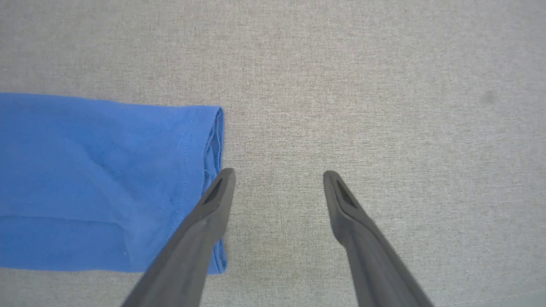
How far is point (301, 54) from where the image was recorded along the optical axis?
0.180 metres

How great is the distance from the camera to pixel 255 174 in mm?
169

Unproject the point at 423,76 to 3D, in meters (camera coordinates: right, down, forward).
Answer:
(0.125, -0.064, 0.185)

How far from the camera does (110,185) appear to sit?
0.154 meters

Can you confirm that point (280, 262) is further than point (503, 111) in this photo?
No

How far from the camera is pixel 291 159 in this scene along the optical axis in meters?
0.170

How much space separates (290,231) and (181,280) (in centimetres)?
11.7

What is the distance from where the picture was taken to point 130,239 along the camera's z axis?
151mm

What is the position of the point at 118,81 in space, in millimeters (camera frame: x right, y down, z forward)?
(-121, -57, 172)

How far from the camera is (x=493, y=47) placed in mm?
196

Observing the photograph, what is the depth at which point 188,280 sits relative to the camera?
0.062 metres

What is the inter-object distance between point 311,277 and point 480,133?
0.182 metres

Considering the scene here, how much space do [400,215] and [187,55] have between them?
20.7 cm

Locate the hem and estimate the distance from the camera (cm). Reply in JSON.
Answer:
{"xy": [207, 142], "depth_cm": 15.0}

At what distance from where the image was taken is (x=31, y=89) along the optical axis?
0.557ft

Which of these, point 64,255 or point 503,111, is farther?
point 503,111

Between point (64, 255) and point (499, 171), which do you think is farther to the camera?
point (499, 171)

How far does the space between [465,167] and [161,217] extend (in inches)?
9.24
